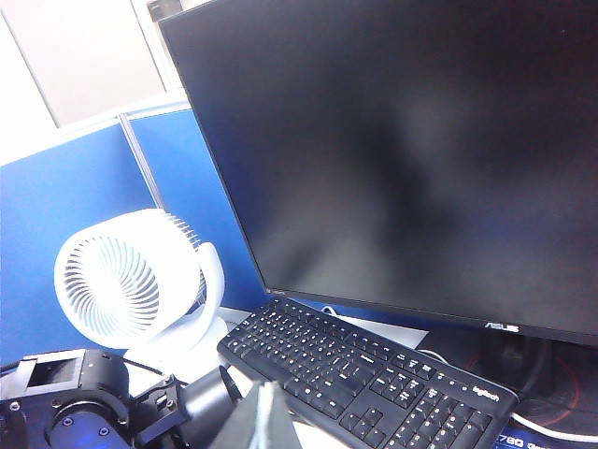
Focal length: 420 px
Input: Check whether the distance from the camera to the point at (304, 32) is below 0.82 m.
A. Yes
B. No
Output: A.
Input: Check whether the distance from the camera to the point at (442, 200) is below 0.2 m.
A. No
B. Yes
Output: A.
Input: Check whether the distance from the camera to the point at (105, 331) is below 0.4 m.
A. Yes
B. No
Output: B.
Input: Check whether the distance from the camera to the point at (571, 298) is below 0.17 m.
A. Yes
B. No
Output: B.
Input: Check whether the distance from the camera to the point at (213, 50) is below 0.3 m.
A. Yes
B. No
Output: B.
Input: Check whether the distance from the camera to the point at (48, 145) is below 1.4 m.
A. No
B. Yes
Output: B.
